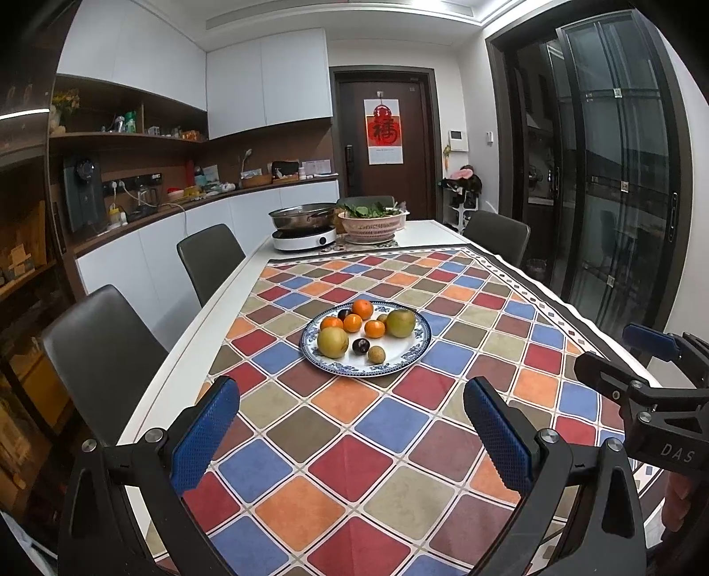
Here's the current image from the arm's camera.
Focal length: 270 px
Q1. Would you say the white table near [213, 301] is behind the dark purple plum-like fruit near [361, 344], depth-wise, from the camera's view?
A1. yes

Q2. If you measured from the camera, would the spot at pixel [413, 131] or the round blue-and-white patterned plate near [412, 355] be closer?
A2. the round blue-and-white patterned plate near [412, 355]

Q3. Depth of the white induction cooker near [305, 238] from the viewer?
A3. 925 mm

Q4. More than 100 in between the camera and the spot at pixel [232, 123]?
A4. no

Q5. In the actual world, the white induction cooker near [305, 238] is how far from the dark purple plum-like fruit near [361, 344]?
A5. 613 mm

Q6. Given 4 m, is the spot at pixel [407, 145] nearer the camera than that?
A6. yes

